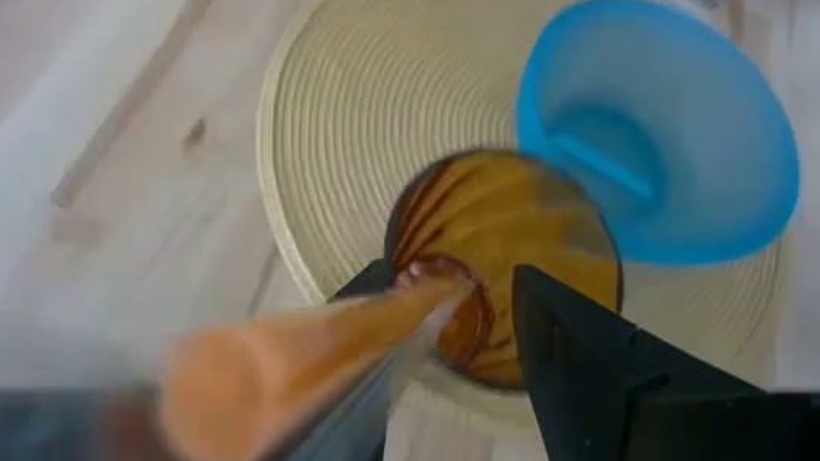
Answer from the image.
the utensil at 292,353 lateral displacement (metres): 0.026 to the left
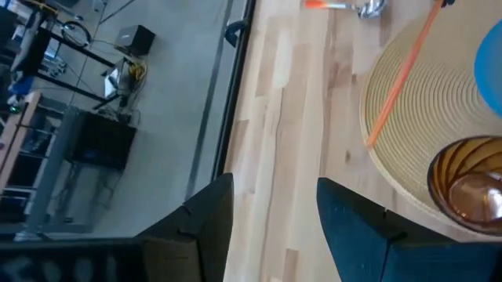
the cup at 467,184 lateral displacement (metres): 0.253 to the right
